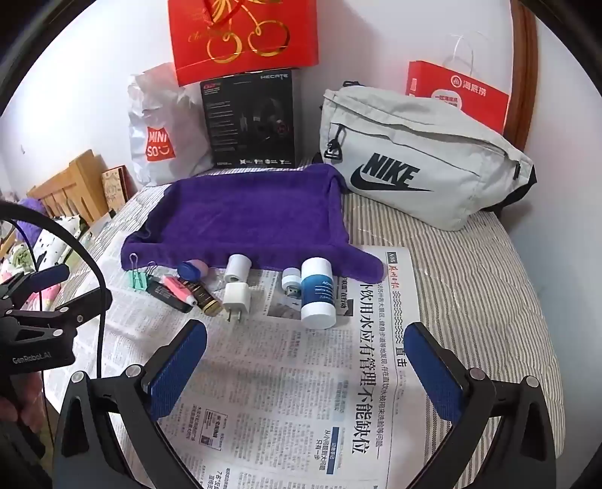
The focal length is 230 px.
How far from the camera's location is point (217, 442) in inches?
5.89

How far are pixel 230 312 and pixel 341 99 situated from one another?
0.374m

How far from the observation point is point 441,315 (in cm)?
24.0

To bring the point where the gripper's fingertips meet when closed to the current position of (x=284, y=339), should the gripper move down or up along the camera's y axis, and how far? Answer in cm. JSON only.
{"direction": "down", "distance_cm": 5.2}

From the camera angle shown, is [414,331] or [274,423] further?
[274,423]

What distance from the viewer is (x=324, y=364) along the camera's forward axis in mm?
207

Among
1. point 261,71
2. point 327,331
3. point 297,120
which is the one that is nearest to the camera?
point 327,331

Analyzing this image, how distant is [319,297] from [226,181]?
0.319m

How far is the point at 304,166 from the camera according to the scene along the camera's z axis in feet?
1.689

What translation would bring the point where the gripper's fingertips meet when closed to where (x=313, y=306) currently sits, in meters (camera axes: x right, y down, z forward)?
(0.006, 0.013, 0.093)

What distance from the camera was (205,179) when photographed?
0.422 m

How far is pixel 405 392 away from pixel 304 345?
0.373 feet

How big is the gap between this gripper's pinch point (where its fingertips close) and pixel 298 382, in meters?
0.106

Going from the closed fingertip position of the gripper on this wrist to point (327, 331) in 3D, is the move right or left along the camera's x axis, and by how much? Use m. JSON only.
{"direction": "right", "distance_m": 0.022}

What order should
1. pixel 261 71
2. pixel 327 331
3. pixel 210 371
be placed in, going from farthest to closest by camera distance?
pixel 261 71 → pixel 327 331 → pixel 210 371

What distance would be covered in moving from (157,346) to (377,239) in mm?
332

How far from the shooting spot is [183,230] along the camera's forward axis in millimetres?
357

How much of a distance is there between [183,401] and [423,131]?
47.3cm

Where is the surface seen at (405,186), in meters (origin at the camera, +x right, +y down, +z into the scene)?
(0.161, -0.113, 0.337)

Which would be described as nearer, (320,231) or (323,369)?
(323,369)

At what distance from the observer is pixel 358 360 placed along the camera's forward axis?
209 mm

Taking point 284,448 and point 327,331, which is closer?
point 284,448

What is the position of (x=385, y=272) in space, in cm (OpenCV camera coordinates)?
(10.1, 2.1, 28.2)

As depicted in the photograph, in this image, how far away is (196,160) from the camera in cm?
48.8

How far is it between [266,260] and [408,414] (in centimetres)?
23.8

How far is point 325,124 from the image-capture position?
1.243ft

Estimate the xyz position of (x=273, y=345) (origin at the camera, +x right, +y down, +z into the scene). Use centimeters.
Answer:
(-3.4, 9.2, 22.6)
